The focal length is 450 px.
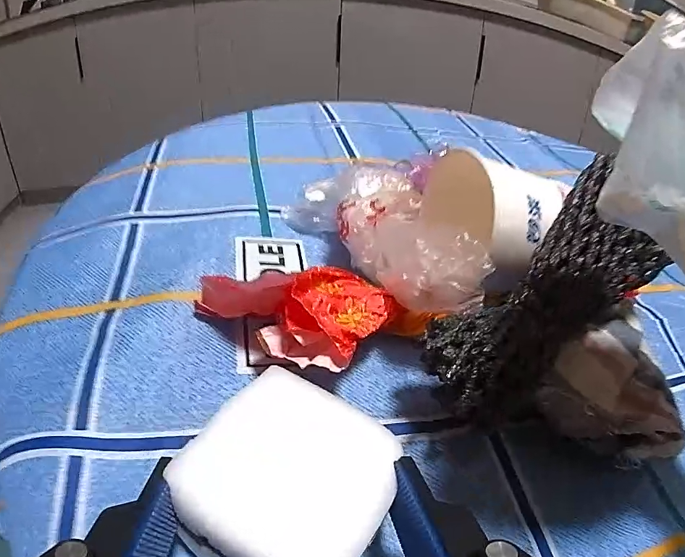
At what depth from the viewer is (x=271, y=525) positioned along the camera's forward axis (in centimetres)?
9.0

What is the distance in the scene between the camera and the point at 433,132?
0.442 meters

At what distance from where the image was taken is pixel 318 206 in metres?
0.253

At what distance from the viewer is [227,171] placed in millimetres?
316

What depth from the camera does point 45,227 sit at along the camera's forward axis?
269 millimetres

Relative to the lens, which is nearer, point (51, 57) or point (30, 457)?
point (30, 457)

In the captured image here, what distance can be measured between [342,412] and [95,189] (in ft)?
0.894

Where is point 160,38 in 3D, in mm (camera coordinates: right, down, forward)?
(-532, -787, 1184)

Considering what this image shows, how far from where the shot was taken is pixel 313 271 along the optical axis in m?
0.175

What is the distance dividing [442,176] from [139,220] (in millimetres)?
178

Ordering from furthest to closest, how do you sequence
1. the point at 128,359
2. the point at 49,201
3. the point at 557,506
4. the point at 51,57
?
the point at 49,201 > the point at 51,57 > the point at 128,359 > the point at 557,506

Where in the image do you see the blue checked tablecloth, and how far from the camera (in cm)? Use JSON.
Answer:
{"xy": [615, 513], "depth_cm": 13.7}

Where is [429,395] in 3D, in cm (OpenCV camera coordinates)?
(3.7, 4.7, 17.8)

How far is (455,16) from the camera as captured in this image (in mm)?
1172

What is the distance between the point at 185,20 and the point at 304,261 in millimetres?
1295

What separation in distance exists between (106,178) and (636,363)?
35.6 centimetres

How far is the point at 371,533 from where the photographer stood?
9.6 centimetres

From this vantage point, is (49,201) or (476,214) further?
(49,201)
